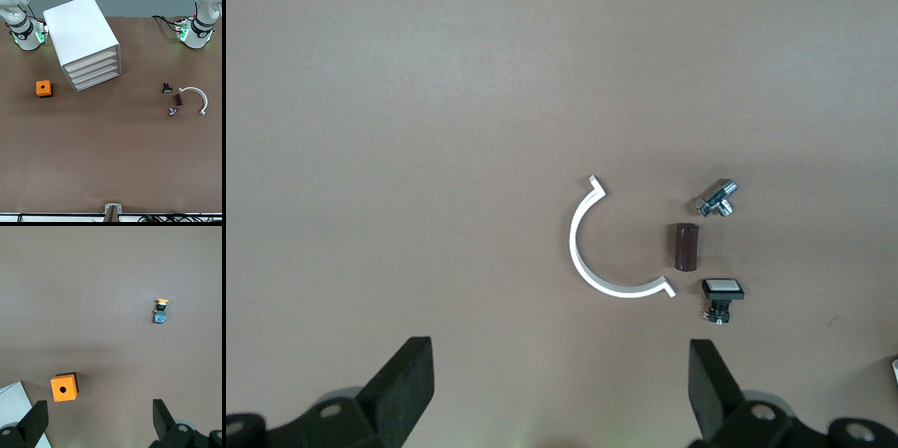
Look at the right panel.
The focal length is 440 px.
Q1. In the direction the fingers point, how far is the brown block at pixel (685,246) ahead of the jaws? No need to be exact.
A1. approx. 0.42 metres

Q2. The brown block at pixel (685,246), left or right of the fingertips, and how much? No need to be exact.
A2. right 0.14 metres

